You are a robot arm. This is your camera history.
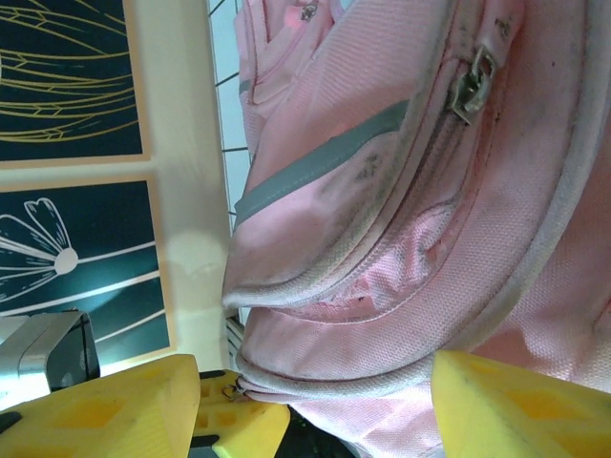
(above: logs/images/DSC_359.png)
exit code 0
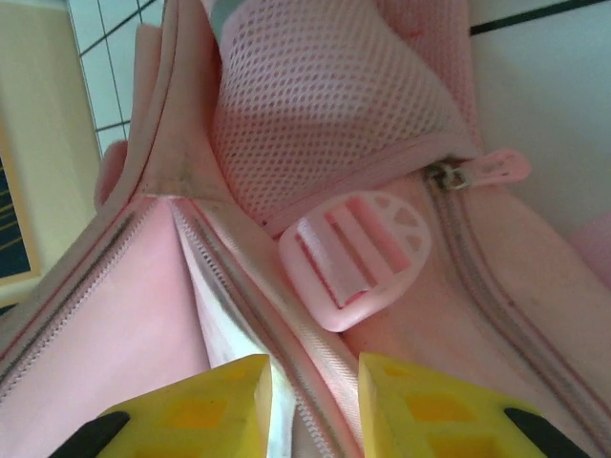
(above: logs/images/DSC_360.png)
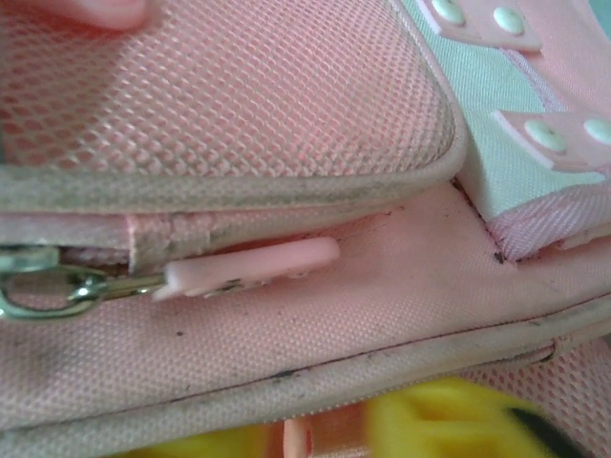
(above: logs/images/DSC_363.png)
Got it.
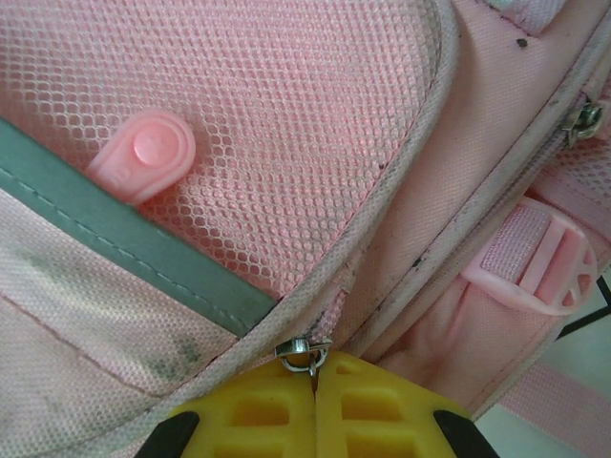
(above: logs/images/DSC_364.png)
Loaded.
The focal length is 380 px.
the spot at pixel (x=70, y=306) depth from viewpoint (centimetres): 7.8
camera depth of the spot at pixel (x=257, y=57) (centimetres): 9.2
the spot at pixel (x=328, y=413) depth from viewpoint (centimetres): 6.2
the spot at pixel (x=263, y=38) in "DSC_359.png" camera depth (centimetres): 31.0
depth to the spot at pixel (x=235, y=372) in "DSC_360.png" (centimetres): 7.9
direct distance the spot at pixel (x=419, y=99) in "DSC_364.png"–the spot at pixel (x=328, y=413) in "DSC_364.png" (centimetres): 7.2
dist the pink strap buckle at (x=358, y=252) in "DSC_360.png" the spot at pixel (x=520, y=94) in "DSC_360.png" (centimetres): 12.0
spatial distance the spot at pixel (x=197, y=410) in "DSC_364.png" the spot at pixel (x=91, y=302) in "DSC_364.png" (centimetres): 3.3
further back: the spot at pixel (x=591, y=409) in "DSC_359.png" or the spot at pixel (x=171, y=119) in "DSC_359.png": spot at pixel (x=171, y=119) in "DSC_359.png"
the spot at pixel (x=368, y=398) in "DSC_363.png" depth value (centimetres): 6.9
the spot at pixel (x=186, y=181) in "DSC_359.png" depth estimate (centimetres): 65.2
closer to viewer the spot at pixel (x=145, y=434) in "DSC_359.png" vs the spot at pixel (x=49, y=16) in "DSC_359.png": spot at pixel (x=145, y=434) in "DSC_359.png"
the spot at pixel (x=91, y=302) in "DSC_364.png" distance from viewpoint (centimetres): 7.7
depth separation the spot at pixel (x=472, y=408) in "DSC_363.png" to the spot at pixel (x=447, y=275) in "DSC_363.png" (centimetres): 2.3
